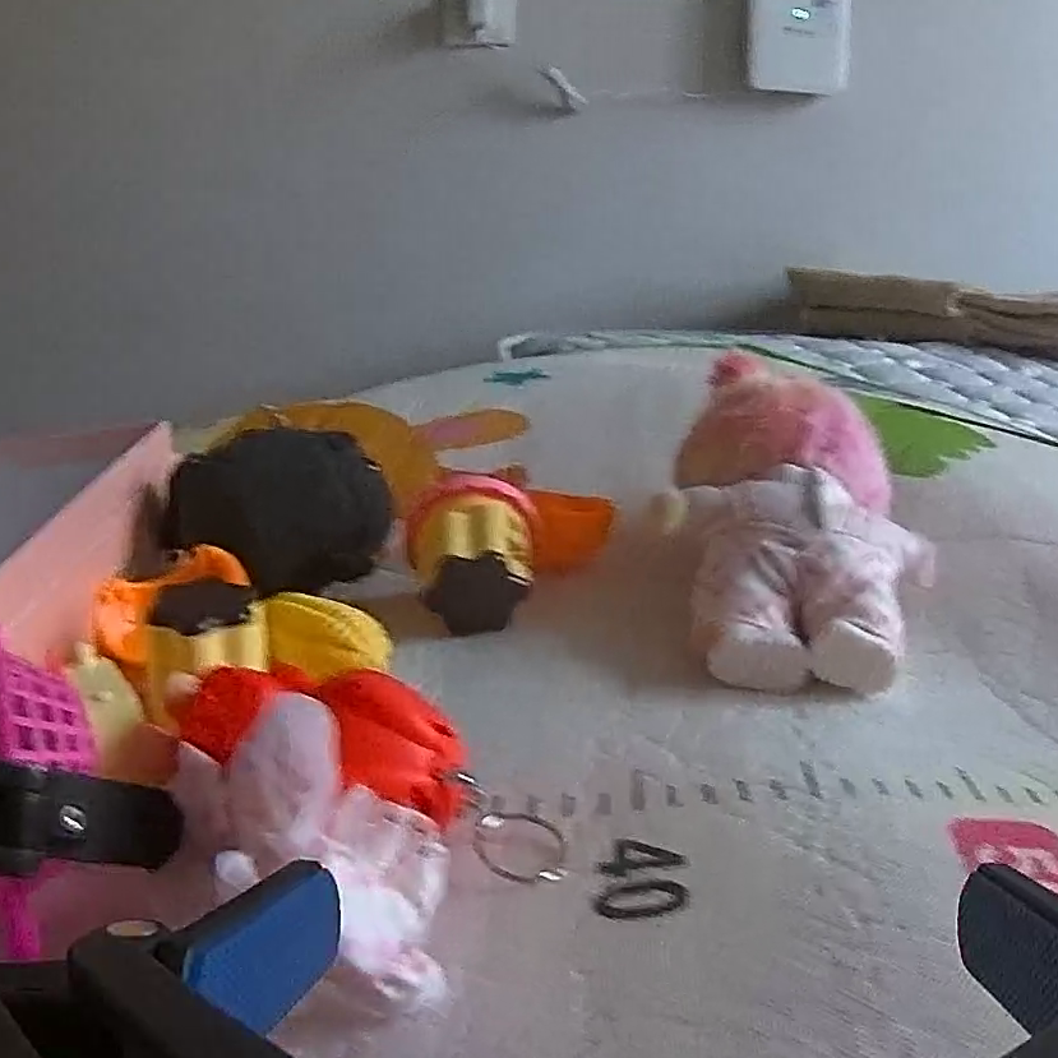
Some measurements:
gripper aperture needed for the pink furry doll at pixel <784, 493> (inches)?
Around 3.6 in
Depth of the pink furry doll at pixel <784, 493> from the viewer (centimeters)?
Around 34.4 cm
